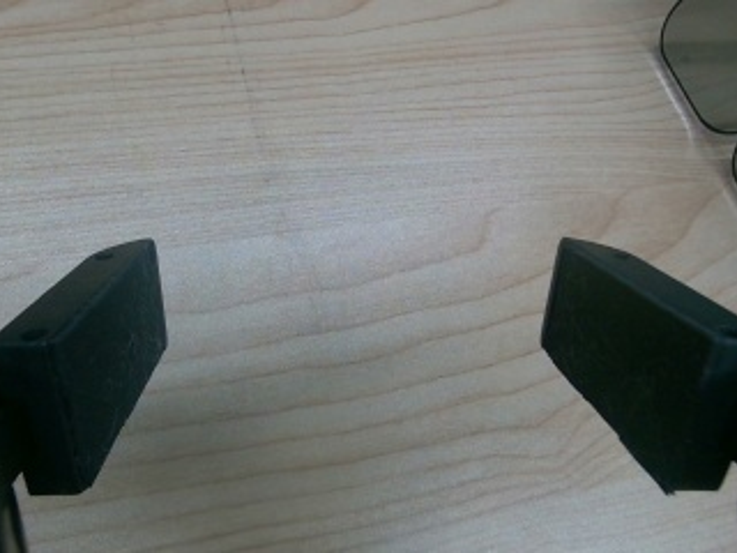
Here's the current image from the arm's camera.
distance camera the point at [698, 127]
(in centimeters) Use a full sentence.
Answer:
The distance from the camera to the point at [698, 127] is 21.0 cm.
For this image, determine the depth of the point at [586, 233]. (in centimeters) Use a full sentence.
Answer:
The point at [586, 233] is at a depth of 17.4 cm.
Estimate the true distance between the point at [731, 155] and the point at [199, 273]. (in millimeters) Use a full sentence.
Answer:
The point at [731, 155] and the point at [199, 273] sit about 208 mm from each other.
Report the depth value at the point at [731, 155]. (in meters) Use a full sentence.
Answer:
The distance between the lens and the point at [731, 155] is 0.209 m.
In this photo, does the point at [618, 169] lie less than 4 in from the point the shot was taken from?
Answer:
Nope
